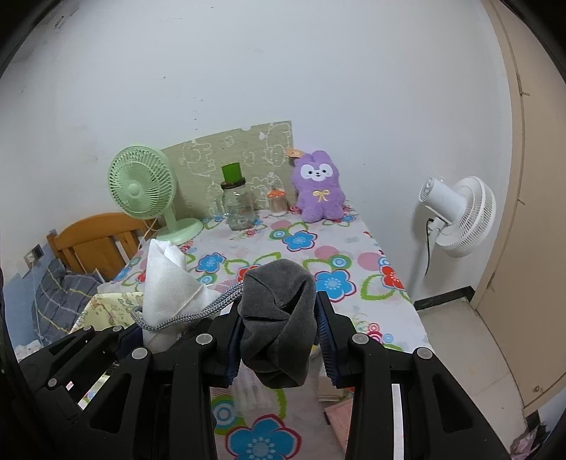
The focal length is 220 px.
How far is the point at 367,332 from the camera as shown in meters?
0.28

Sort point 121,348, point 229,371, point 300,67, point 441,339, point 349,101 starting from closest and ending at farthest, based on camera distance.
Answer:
point 229,371 < point 121,348 < point 300,67 < point 349,101 < point 441,339

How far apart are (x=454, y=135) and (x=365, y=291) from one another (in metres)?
0.75

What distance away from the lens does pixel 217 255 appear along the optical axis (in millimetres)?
528

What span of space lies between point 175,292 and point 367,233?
0.48m

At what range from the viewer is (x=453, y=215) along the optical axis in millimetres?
534

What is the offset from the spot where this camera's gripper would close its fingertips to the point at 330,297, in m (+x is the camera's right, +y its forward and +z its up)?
(0.083, 0.227, -0.057)

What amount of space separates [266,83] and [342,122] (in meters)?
0.27

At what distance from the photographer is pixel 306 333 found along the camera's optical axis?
80 millimetres

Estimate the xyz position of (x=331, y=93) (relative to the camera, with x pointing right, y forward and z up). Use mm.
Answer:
(154, 546, 461)

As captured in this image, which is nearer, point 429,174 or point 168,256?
point 168,256

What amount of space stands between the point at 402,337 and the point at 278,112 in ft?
2.15

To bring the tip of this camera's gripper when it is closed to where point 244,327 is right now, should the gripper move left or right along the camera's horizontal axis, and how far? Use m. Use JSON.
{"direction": "left", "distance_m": 0.018}

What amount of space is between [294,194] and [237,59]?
502 millimetres

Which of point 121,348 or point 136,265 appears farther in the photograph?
point 136,265

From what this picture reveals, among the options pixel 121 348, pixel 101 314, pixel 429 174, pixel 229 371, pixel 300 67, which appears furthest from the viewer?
pixel 429 174

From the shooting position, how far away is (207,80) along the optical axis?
1.700ft

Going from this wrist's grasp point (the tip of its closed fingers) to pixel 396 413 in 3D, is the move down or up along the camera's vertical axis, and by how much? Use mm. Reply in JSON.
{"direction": "down", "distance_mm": 145}

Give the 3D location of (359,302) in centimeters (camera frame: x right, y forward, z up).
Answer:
(12.9, 33.6, -9.9)

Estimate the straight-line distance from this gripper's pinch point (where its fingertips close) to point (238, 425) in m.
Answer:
0.20

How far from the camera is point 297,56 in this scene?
1.583 ft

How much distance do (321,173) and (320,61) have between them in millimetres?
377

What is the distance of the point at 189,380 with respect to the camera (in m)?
0.06

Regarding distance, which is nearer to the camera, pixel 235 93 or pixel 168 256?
pixel 168 256

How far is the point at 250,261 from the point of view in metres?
0.49

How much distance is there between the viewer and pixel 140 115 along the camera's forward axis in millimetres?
556

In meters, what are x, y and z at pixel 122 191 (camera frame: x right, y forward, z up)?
(-0.432, 0.465, 0.138)
